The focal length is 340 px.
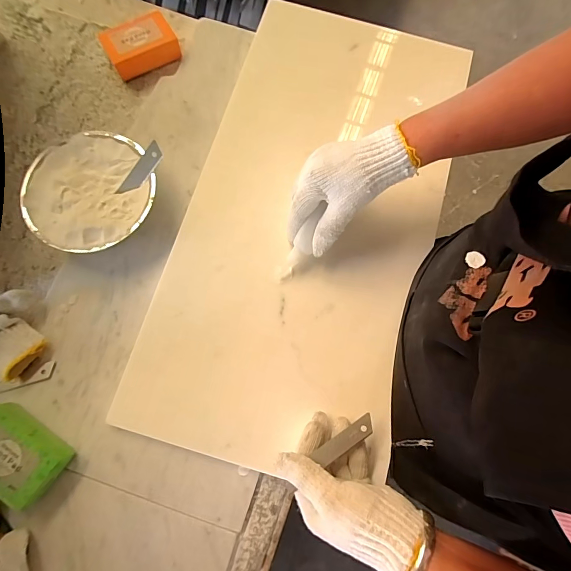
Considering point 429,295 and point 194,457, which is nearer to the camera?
point 429,295

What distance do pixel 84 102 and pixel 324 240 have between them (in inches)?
15.57

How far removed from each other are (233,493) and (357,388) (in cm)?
17.4

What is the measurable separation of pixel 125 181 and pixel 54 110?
0.601 feet

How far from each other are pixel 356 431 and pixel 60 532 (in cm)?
32.2

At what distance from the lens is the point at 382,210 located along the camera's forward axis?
0.434 meters

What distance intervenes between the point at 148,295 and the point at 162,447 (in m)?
0.171

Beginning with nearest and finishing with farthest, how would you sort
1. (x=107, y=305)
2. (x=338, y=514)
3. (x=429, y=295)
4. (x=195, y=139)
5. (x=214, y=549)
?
1. (x=338, y=514)
2. (x=429, y=295)
3. (x=214, y=549)
4. (x=107, y=305)
5. (x=195, y=139)

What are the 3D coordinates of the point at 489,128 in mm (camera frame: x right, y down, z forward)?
(186, -144, 314)

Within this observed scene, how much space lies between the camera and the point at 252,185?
43.8 centimetres

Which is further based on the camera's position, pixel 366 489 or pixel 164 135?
pixel 164 135

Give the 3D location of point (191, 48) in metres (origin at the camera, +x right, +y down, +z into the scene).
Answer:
(-0.134, -0.340, 0.494)

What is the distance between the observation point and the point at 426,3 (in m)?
1.639

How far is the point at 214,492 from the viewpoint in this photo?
0.368 metres

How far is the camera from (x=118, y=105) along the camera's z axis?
0.479 m

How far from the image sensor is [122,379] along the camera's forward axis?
0.384m

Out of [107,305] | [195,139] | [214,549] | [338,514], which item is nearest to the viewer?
[338,514]

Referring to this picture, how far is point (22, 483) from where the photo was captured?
33.5 cm

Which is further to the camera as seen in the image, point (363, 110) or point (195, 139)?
point (363, 110)

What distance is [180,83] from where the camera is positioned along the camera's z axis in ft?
1.574

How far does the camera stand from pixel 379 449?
0.373m

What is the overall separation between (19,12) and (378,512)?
2.589 ft

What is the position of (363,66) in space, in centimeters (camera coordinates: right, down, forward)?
(11.1, -31.4, 49.4)
